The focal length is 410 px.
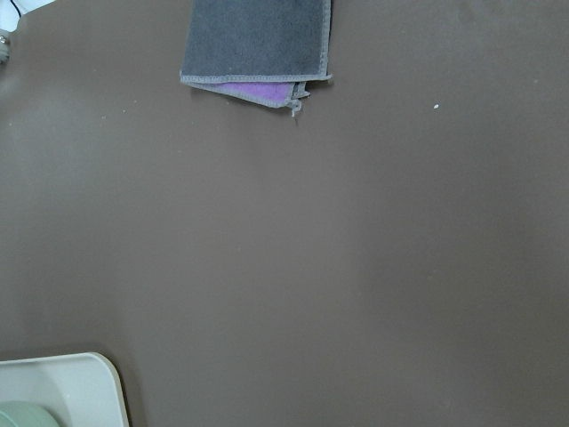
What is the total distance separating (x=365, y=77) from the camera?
0.312 m

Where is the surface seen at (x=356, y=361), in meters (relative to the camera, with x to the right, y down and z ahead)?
(0.056, 0.118, 0.326)

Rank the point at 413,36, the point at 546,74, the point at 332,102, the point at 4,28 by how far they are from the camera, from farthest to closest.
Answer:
1. the point at 4,28
2. the point at 332,102
3. the point at 413,36
4. the point at 546,74

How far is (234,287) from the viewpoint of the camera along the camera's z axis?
367 mm

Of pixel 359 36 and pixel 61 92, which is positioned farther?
pixel 61 92

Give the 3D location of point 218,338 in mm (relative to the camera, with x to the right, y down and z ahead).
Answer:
(-62, 116, 377)

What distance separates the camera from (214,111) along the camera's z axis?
1.201 feet

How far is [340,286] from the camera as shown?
1.075 feet

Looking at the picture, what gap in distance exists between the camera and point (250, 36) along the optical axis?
1.111 ft

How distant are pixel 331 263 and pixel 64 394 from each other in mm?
355

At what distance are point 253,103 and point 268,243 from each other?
0.393 ft

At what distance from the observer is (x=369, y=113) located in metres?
0.312

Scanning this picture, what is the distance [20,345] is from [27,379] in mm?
41

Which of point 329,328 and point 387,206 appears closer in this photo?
point 387,206

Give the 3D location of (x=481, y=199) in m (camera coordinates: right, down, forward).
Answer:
(0.135, -0.009, 0.284)

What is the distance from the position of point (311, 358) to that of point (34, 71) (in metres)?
0.427

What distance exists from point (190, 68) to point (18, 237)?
306mm

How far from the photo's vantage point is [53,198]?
17.93 inches

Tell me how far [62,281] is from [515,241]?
1.457 ft

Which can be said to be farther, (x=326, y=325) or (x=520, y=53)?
(x=326, y=325)

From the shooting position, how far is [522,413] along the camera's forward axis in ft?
0.919

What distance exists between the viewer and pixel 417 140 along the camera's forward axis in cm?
29.9

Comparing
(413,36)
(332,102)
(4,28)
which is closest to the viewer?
(413,36)
